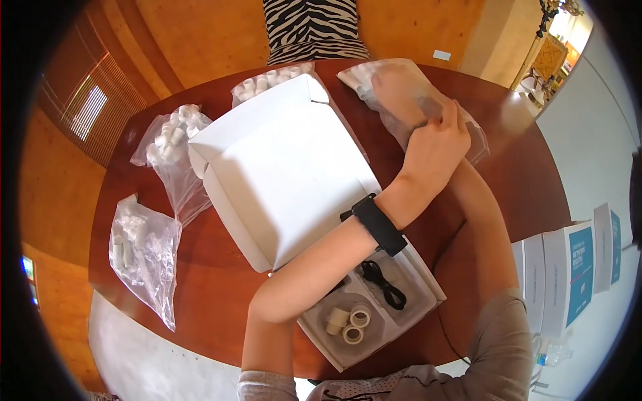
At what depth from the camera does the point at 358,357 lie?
21.3cm

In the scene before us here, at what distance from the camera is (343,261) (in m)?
0.20

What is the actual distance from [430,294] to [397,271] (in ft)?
0.23

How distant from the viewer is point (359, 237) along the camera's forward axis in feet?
0.64

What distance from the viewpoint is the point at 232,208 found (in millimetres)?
243

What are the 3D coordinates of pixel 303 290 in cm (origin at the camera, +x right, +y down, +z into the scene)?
(-3.0, 9.2, 19.3)

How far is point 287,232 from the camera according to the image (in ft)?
0.86

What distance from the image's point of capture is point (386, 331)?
228 millimetres

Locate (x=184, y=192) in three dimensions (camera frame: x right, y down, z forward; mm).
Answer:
(-269, -14, 302)

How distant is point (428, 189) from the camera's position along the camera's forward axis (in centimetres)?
19.2

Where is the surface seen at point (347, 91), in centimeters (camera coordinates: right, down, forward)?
(3.4, -26.0, 44.2)

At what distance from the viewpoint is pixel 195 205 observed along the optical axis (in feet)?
1.13

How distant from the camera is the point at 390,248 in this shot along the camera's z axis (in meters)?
0.19
